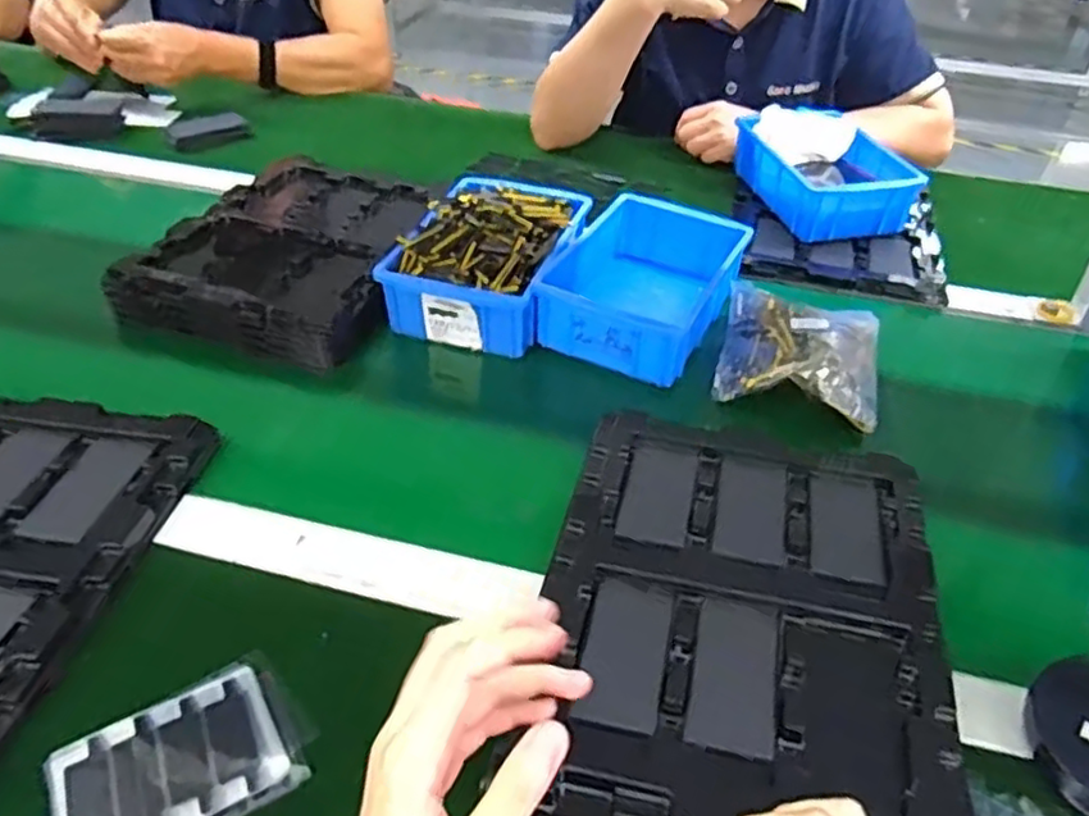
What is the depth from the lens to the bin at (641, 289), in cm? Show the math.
Edges: (553, 259), (719, 315)
True size parallel to the image plane ≈ 15.6 cm
Size in the image = sqrt((719 - 553)^2 + (315 - 259)^2) = 175 px
Focal length ≈ 800 px
Distance = focal length * true size / size in the image = 800 * 15.6 / 175 = 71.3 cm
